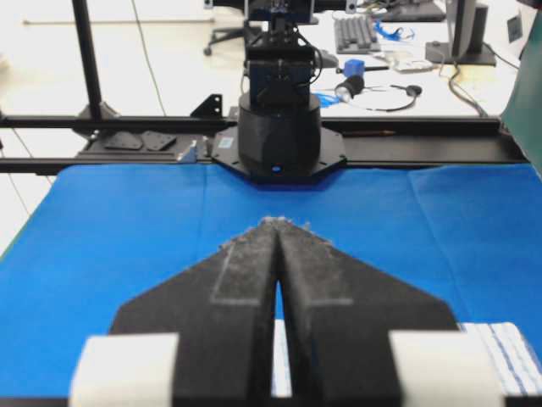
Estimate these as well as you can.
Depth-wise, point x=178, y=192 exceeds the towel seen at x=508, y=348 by 253 mm.
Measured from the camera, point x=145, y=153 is 866 mm away.
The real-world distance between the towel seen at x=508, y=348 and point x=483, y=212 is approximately 250 mm.
